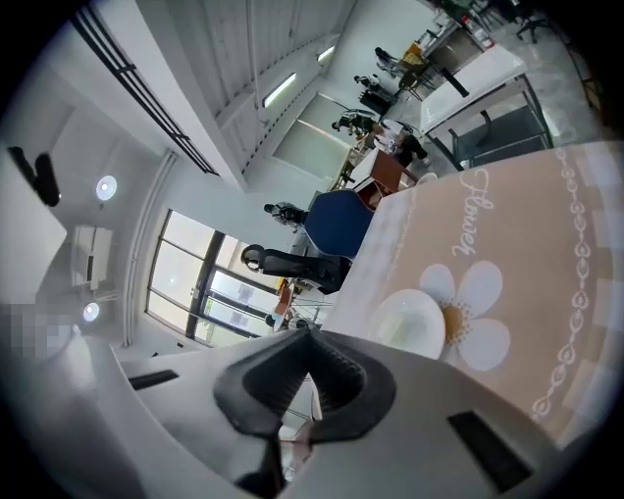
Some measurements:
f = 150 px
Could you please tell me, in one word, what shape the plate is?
Round
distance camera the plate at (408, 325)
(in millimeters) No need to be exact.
202
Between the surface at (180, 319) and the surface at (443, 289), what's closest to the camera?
surface at (443, 289)
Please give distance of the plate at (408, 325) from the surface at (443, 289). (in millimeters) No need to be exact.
82
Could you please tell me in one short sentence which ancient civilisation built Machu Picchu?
Machu Picchu was built by the Inca civilisation.
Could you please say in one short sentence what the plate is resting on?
The plate is resting on a table with a tan, patterned covering.
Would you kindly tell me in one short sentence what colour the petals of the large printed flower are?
The petals of the large printed flower are white.
